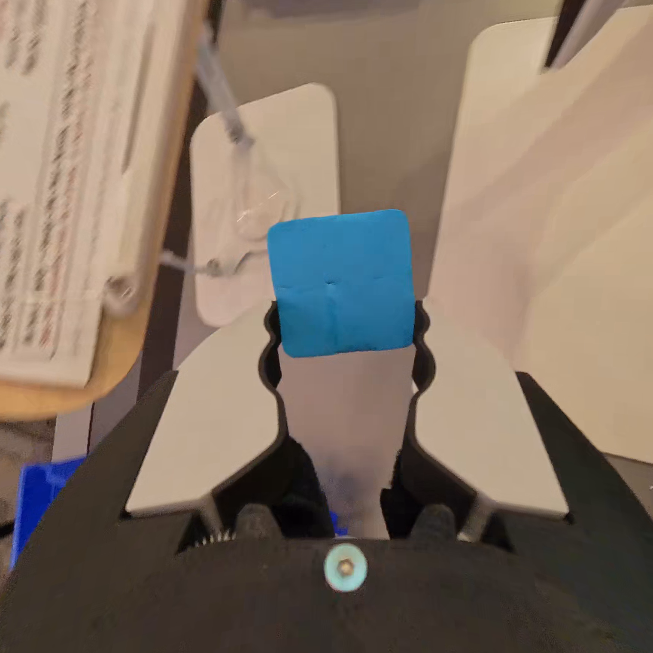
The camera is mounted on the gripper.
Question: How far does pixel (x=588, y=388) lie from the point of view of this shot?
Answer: Roughly 24.4 centimeters from the viewpoint.

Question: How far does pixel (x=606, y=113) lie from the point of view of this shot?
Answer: Roughly 24.5 centimeters from the viewpoint.

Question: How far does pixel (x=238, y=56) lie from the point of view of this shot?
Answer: Roughly 37.7 centimeters from the viewpoint.

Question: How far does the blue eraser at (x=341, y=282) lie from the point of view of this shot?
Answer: Roughly 12.2 centimeters from the viewpoint.

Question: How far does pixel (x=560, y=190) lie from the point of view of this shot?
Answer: Roughly 25.5 centimeters from the viewpoint.

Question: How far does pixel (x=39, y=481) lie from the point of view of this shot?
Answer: Roughly 34.0 centimeters from the viewpoint.

